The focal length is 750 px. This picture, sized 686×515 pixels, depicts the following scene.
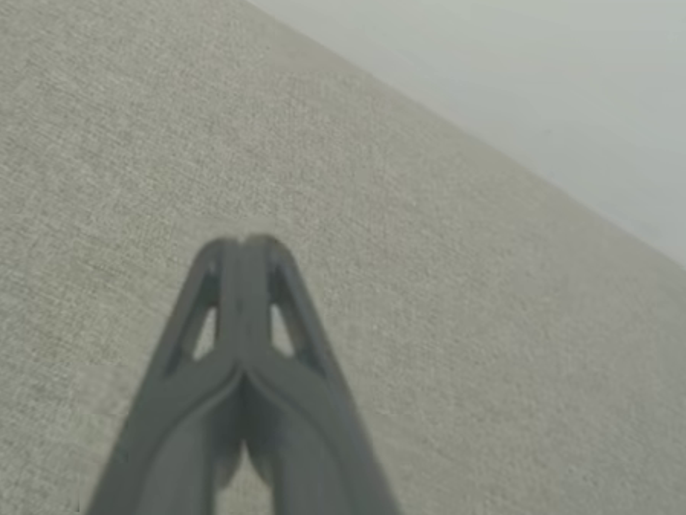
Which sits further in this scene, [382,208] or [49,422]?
[382,208]

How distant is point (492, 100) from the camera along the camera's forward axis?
27.51 inches

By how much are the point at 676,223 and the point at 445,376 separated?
578mm

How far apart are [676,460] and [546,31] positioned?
0.419 metres

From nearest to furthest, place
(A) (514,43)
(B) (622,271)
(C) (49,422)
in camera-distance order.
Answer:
(C) (49,422) → (B) (622,271) → (A) (514,43)

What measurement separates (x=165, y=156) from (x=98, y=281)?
0.241 ft

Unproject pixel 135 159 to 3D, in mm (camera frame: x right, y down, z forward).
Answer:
(-77, -37, 272)

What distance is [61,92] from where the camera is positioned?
0.273 meters

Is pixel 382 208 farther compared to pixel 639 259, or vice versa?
pixel 639 259

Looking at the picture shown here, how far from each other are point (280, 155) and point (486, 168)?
6.56 inches

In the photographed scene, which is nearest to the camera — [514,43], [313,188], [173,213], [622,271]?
[173,213]

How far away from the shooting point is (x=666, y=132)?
71.8 cm

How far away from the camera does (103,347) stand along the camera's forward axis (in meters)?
0.213

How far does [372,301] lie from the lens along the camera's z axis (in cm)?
29.8

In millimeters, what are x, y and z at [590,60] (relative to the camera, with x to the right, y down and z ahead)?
(217, -175, 674)

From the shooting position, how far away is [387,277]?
0.314 m

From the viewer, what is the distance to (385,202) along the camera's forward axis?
35.4 centimetres

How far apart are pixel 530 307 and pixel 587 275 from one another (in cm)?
7.8

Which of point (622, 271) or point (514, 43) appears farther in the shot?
point (514, 43)

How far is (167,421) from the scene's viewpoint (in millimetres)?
74

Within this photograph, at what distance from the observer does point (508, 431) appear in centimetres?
29.5

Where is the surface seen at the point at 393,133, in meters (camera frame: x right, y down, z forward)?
(0.027, -0.068, 0.411)

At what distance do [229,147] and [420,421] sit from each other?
0.439 ft
